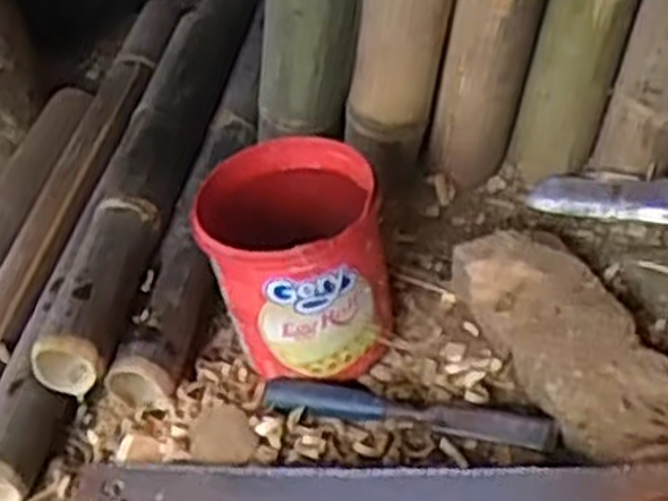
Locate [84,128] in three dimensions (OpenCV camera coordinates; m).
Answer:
(-0.261, -0.127, 1.094)

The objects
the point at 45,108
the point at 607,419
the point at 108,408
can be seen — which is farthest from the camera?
the point at 45,108

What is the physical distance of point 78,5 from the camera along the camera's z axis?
4.319 ft

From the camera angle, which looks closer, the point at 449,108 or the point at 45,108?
the point at 449,108

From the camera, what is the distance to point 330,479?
0.753m

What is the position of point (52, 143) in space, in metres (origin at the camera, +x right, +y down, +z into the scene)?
(-0.291, -0.111, 1.082)

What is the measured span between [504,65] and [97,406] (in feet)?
1.470

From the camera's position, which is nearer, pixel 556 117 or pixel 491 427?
pixel 491 427

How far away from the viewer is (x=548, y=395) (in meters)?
0.785

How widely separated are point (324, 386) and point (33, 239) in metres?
0.313

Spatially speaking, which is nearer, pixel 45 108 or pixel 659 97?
pixel 659 97

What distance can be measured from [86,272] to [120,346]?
6.7cm

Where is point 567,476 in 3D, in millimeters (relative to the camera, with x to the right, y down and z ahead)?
(154, 149, 700)

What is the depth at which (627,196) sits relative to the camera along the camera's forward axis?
964 mm

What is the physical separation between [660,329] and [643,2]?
0.872 ft

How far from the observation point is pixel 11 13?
1.073 meters

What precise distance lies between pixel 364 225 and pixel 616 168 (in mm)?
307

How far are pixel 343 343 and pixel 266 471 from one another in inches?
4.62

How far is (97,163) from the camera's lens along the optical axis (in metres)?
1.053

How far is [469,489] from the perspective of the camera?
2.346 ft

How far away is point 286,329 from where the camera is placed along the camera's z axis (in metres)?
0.804

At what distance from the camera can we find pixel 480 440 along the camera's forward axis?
0.786 metres

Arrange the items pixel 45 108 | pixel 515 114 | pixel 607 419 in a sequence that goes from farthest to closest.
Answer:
pixel 45 108 > pixel 515 114 > pixel 607 419
